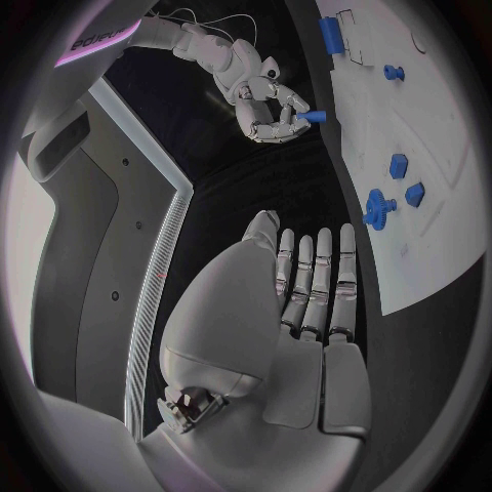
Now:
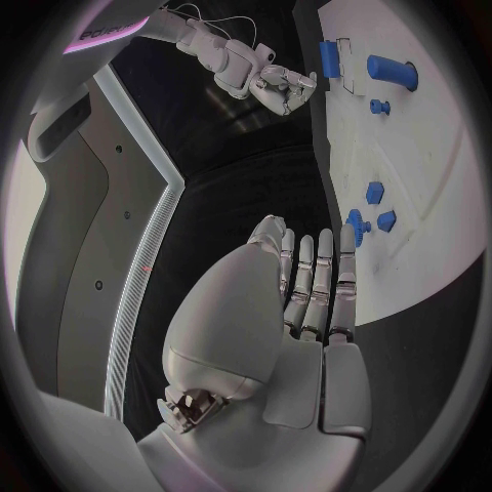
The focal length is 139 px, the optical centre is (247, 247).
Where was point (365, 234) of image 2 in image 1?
[390, 213]
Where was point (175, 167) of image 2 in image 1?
[183, 173]
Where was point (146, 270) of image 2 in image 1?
[160, 276]
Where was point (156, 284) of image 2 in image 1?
[171, 290]
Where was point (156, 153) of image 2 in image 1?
[162, 161]
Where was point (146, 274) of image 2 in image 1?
[161, 280]
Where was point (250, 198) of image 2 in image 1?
[260, 194]
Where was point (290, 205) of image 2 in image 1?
[302, 197]
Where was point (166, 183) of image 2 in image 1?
[175, 190]
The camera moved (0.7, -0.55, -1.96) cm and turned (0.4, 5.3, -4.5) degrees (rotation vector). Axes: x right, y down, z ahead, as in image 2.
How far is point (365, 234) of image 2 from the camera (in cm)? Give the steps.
Match in image 1: (390, 213)
Lens distortion: too large to triangulate
Depth ≈ 18.4 cm
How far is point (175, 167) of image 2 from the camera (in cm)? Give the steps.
Match in image 1: (183, 173)
Lens distortion: too large to triangulate
Depth ≈ 161.4 cm
